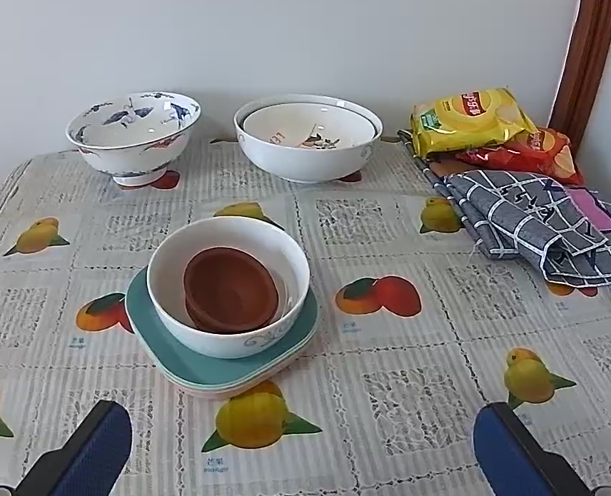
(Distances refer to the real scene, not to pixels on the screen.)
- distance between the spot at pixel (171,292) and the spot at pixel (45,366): 0.144 metres
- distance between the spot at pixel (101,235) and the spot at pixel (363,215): 0.306 metres
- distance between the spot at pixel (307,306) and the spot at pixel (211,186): 0.268 metres
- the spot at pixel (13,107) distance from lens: 0.565 metres
